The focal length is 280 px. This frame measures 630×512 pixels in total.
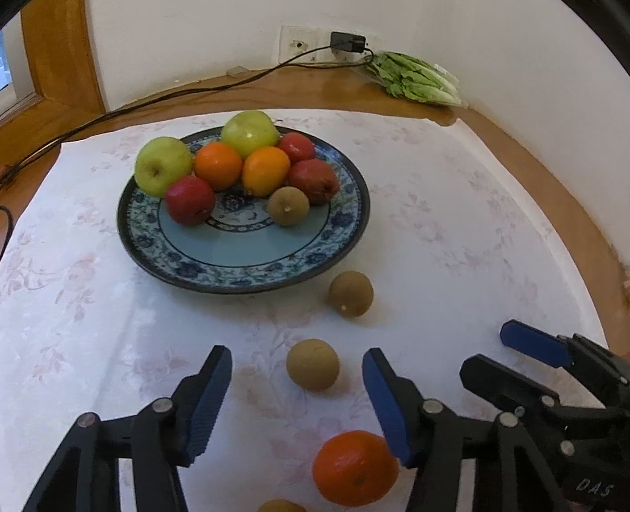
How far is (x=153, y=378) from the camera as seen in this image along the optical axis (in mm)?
110

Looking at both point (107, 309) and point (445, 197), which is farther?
point (445, 197)

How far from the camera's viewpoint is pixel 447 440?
57mm

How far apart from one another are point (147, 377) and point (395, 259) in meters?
0.17

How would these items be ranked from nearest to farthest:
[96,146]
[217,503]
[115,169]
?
1. [217,503]
2. [115,169]
3. [96,146]

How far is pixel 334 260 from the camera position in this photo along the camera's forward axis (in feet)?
0.48

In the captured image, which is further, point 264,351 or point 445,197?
point 445,197

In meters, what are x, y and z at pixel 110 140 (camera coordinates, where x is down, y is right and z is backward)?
(-0.145, -0.237, -0.238)

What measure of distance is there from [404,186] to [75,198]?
0.984 feet

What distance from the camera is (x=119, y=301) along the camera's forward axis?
0.426 ft

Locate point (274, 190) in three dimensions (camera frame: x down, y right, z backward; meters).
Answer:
(-0.044, -0.027, -0.182)

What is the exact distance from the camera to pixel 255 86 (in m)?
0.37

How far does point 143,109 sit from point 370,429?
0.45 metres

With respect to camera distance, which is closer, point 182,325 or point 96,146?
point 182,325

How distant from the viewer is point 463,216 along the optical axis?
22.6 cm

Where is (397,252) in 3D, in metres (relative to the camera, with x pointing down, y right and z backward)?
(-0.003, 0.057, -0.185)

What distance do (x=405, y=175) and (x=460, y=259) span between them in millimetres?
99

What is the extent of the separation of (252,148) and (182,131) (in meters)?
0.14

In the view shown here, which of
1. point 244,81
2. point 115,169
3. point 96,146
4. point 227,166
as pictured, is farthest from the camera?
point 244,81

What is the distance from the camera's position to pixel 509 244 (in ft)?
0.71

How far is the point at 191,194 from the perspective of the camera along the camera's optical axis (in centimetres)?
14.9

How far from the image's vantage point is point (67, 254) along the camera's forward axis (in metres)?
0.14
